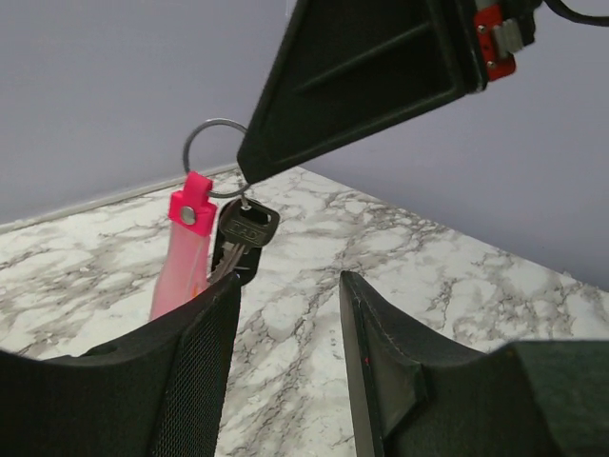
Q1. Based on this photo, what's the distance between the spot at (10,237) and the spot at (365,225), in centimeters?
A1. Close to 52.8 cm.

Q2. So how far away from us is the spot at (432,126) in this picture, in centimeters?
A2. That's 69.1 cm.

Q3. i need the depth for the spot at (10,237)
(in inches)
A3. The camera is 19.7 in from the spot at (10,237).

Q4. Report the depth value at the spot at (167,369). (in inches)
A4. The camera is 2.7 in from the spot at (167,369).

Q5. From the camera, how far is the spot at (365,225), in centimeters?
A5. Somewhere near 65.4 cm.

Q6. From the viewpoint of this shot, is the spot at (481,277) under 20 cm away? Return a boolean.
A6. False

